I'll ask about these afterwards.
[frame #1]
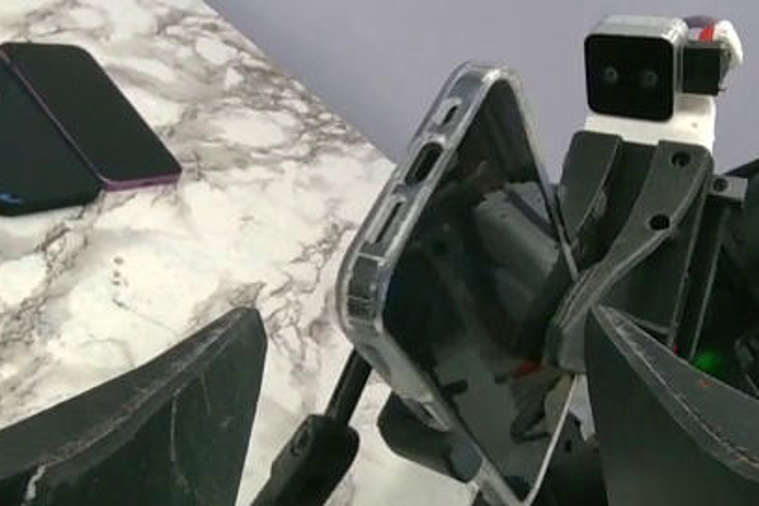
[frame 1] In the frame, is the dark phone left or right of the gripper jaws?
left
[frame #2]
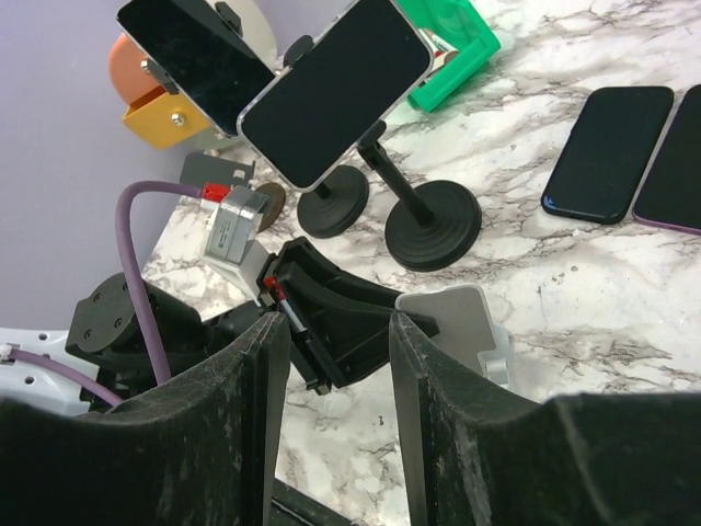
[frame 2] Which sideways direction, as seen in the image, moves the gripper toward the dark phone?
right
